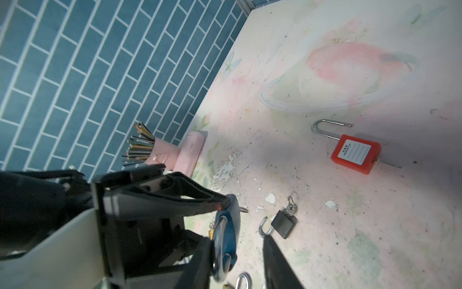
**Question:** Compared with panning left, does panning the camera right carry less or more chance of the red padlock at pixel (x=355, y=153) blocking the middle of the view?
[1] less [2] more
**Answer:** [2]

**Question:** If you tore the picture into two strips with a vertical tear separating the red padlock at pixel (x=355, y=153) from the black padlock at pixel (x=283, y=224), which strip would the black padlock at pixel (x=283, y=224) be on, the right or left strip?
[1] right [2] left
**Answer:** [2]

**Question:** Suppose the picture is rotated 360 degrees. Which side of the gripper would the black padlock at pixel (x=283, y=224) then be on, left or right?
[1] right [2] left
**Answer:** [1]

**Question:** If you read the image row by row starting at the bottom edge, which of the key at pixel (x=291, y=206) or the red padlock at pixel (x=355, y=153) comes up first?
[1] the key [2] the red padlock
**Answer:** [1]

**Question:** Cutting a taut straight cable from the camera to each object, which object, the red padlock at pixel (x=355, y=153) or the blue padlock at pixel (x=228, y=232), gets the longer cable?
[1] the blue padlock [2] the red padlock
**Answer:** [2]

